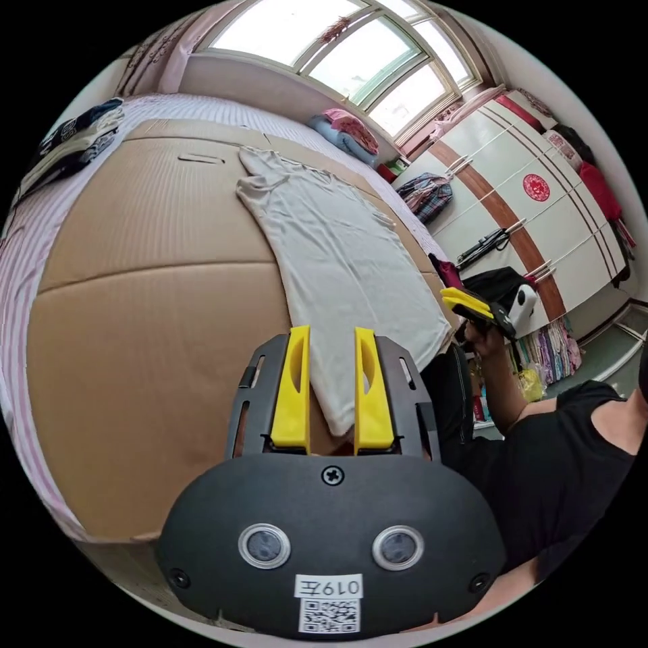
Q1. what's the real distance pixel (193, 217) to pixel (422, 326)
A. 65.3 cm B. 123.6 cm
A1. A

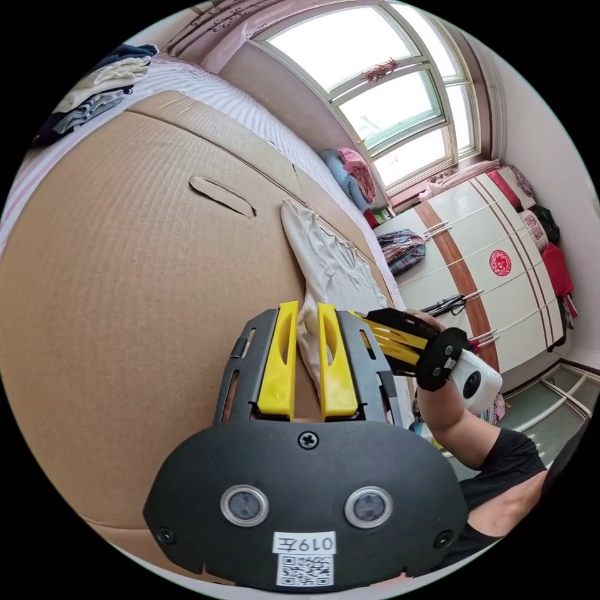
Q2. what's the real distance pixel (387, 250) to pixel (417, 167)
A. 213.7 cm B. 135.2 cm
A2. A

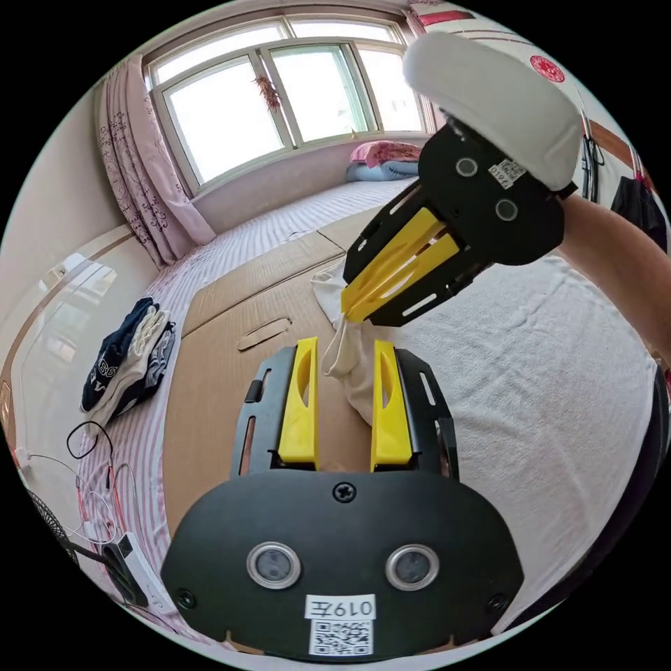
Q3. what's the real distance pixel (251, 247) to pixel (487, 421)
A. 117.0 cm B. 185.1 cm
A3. A

